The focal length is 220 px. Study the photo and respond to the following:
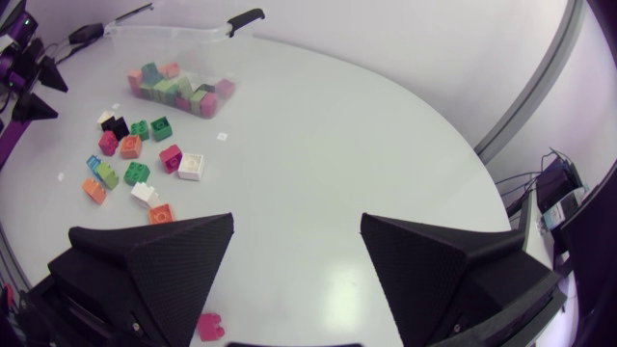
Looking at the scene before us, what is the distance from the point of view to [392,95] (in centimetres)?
58.2

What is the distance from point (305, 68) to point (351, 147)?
0.933 ft

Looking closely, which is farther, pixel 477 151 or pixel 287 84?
pixel 477 151

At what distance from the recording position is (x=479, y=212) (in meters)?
0.380

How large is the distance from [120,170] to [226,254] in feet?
0.738

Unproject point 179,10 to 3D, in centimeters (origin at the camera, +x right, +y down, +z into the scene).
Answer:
(-26.8, -34.0, 34.7)

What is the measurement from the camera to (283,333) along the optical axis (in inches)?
7.78

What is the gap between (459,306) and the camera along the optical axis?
0.040 metres

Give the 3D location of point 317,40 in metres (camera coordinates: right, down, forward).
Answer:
(0.058, -0.394, 0.633)

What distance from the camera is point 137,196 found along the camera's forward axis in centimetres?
22.6

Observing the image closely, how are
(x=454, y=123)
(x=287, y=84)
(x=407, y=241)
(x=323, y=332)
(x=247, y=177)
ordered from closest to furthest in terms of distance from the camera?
(x=407, y=241)
(x=323, y=332)
(x=247, y=177)
(x=287, y=84)
(x=454, y=123)

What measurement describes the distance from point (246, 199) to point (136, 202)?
6.63 inches

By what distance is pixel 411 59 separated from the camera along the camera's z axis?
0.601 m

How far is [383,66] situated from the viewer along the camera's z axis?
2.138ft

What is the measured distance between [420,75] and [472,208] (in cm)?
47.8

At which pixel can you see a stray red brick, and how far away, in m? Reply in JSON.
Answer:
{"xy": [210, 326], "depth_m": 0.163}

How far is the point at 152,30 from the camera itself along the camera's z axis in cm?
22.0

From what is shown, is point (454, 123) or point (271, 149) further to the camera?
point (454, 123)
